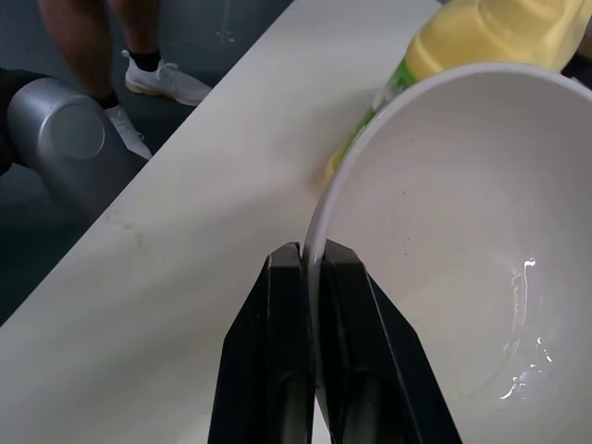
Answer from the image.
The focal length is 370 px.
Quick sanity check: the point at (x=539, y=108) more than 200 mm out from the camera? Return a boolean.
False
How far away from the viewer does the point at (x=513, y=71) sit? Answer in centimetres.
Approximately 9.5 cm.
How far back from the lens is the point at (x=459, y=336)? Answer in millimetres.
The depth is 135 mm.
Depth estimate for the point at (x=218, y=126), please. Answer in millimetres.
304 mm from the camera.
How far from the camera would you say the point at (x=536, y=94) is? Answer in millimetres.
Somewhere near 104 mm.
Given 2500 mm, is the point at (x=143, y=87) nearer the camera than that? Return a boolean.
True
